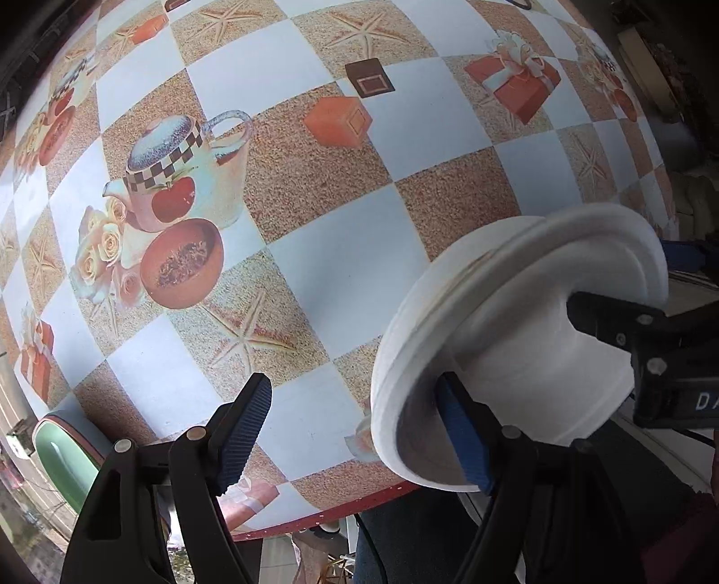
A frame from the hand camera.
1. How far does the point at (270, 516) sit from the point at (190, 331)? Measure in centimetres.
15 centimetres
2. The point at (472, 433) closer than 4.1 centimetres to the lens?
no
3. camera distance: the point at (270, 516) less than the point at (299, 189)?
no
